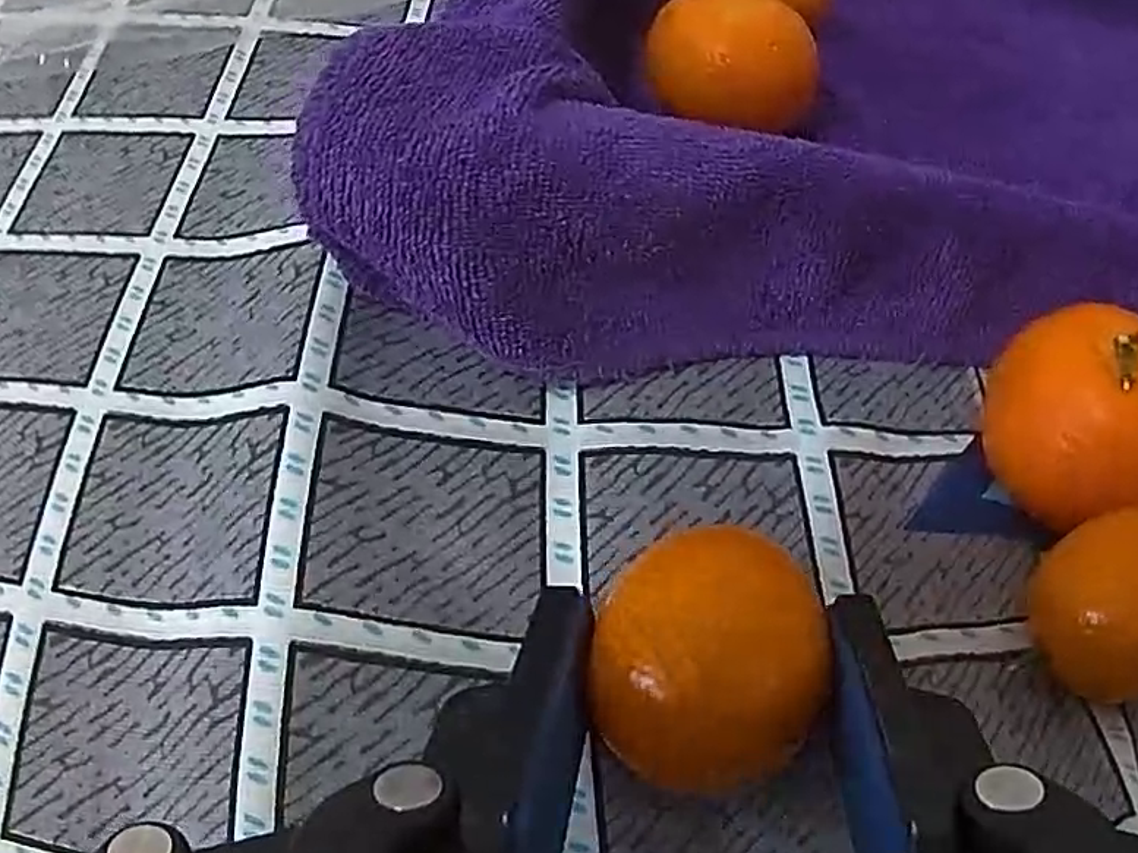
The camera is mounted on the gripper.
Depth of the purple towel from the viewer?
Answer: It's roughly 23.9 cm from the lens.
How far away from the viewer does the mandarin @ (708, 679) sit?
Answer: It's 9.8 cm away.
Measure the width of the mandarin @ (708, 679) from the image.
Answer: About 2.9 cm across.
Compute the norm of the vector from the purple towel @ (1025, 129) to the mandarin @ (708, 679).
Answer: ~19.9 cm
